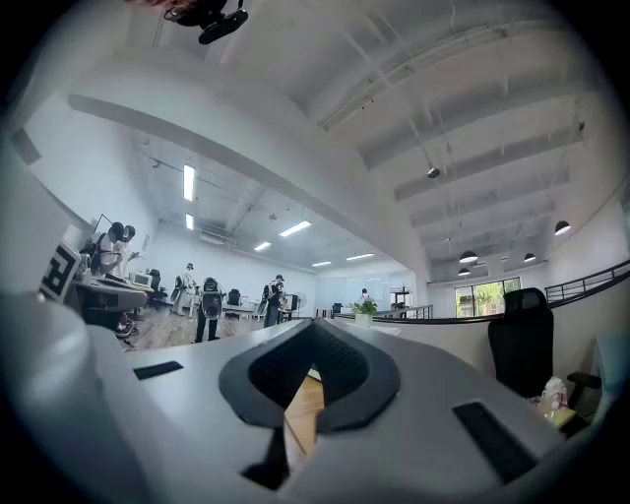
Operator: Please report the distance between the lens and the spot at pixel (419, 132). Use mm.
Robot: 1743 millimetres
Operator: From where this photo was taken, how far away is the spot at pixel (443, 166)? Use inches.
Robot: 90.7 inches
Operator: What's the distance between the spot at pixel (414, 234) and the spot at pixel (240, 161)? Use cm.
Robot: 515.2 centimetres
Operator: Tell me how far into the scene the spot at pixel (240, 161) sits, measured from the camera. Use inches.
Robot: 41.6 inches
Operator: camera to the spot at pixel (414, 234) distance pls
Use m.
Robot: 4.407 metres
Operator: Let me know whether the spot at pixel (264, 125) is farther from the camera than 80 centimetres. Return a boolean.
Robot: true
